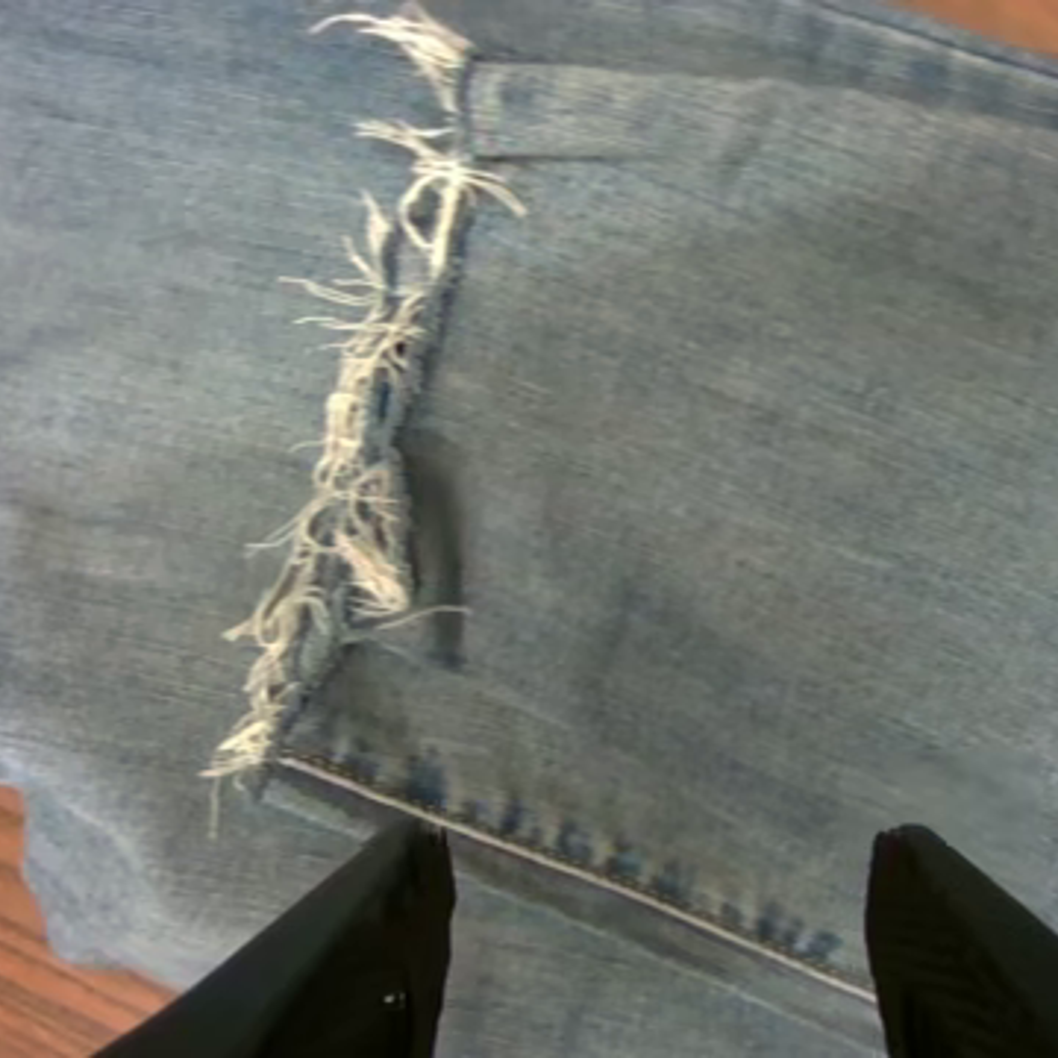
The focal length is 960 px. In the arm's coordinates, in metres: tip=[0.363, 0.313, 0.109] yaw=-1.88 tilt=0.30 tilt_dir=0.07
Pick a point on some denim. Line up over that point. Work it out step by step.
Denim: at (994, 445)
Going straight down, the gripper lands at: (718, 607)
Offset right in the image ~ 0.056 m
Offset up in the image ~ 0.037 m
Image right, in the arm's axes = (cos(yaw), sin(yaw)) = (cos(-1.88), sin(-1.88)) = (-0.304, -0.953)
Image up, in the arm's axes = (-sin(yaw), cos(yaw)) = (0.953, -0.304)
Move = offset right * image right + offset up * image up = 0.056 * (-0.304, -0.953) + 0.037 * (0.953, -0.304) = (0.018, -0.065) m
Goal = tip + move = (0.363, 0.313) + (0.018, -0.065) = (0.381, 0.248) m
Distance to move = sqrt(0.018**2 + (-0.065)**2) = 0.067 m
Lined up already (within 0.02 m)? 0.067 >= 0.02, so no
